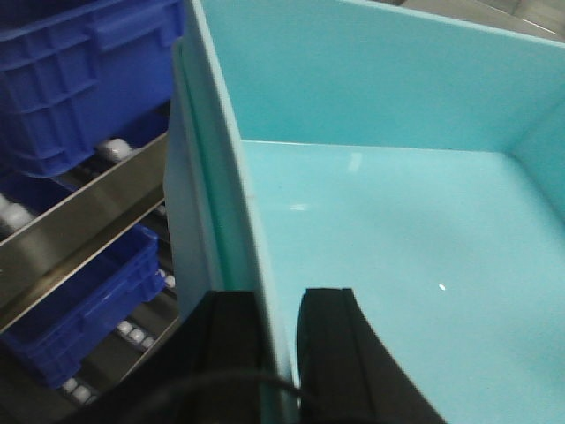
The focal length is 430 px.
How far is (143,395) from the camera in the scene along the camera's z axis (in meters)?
0.07

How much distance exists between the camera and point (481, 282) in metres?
0.25

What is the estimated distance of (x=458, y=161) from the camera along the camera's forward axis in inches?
12.21

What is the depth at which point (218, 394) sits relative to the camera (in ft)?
0.24

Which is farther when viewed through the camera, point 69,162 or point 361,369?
point 69,162

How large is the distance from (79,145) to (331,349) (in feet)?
1.55

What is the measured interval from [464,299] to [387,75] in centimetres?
13.1

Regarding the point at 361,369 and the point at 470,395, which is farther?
the point at 470,395

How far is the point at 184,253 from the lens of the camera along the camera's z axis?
0.611 ft

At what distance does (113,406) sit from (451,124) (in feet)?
0.92

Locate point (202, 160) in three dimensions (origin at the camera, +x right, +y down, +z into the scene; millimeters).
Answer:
(-24, -11, 146)

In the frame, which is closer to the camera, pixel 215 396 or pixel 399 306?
pixel 215 396

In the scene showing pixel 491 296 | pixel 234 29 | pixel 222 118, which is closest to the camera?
pixel 222 118

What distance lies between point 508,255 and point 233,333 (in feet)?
0.80

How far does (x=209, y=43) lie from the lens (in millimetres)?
151

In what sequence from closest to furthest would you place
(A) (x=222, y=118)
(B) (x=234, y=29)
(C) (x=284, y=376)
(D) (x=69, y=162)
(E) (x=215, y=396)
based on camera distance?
(E) (x=215, y=396), (C) (x=284, y=376), (A) (x=222, y=118), (B) (x=234, y=29), (D) (x=69, y=162)

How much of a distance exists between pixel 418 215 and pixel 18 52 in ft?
1.16

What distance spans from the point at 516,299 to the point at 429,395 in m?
0.08

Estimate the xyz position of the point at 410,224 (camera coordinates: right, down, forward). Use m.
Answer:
(0.082, 0.019, 0.261)

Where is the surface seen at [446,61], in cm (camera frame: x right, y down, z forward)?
(10.0, -7.5, 25.2)

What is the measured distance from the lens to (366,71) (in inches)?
9.60

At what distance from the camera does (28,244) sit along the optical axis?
412 millimetres

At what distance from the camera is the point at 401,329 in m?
0.23
